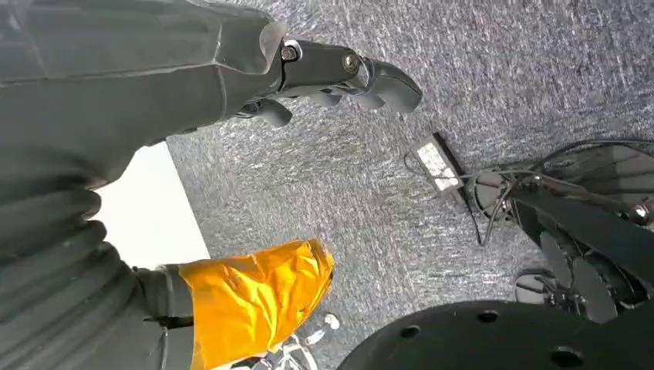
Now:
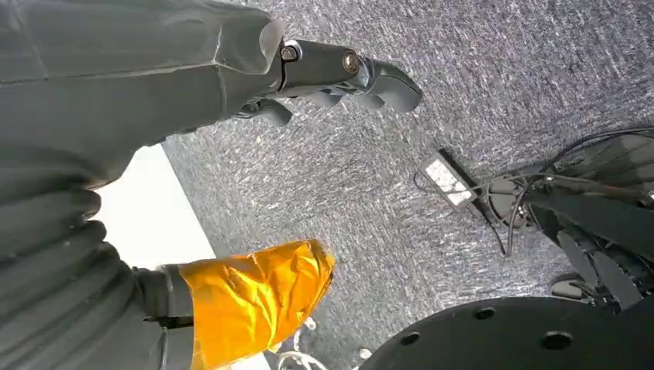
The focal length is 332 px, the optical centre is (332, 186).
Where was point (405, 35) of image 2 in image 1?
[419, 8]
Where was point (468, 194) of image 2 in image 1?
[455, 181]
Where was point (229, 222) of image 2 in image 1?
[209, 176]
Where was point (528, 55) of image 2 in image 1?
[540, 49]
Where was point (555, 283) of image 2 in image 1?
[521, 275]
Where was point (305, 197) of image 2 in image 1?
[291, 161]
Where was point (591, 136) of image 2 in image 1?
[584, 141]
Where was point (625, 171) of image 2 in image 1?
[609, 180]
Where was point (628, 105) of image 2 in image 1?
[625, 116]
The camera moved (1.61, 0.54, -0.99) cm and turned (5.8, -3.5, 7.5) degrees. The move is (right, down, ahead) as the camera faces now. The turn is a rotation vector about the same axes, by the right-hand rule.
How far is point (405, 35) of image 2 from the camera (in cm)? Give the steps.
Match in image 1: (419, 8)
Lens distortion: small
Without the rotation = (419, 8) rotated by (-5.8, 3.5, -7.5) degrees = (415, 36)
Shift in x = 415 − 405 = 10 px
Pixels from centre = 415 − 332 = 83 px
Depth = (focal length × move right − pixels from centre × move ahead) ÷ shift = (332 × 1.61 − 83 × (-0.99)) ÷ 10 = (534.52 − (-82.17)) ÷ 10 = 616.69 ÷ 10 = 61.7 cm
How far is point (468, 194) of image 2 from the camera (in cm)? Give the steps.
Match in image 1: (455, 181)
Lens distortion: small
Without the rotation = (455, 181) rotated by (-5.8, 3.5, -7.5) degrees = (479, 197)
Shift in x = 479 − 468 = 11 px
Pixels from centre = 479 − 332 = 147 px
Depth = (focal length × move right − pixels from centre × move ahead) ÷ shift = (332 × 1.61 − 147 × (-0.99)) ÷ 11 = (534.52 − (-145.53)) ÷ 11 = 680.05 ÷ 11 = 61.8 cm
